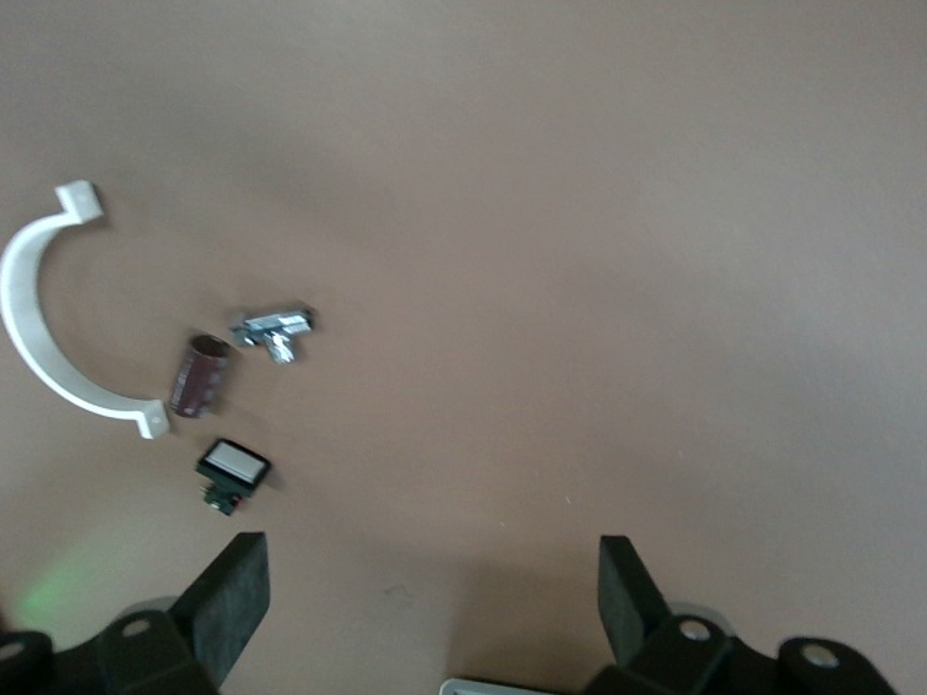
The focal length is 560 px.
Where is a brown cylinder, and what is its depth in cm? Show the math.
Location: (203, 375)
Endpoints: (187, 417), (214, 338)
Size in the image = √((214 - 187)² + (417 - 338)²) = 83 px
True size ≈ 6.6 cm
Distance from the camera = focal length · true size / size in the image = 560 · 6.6 / 83 = 44.5 cm
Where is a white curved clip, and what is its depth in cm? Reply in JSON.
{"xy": [36, 340], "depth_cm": 43.9}
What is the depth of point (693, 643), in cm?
10.0
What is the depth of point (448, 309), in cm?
41.1
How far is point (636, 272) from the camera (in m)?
0.390
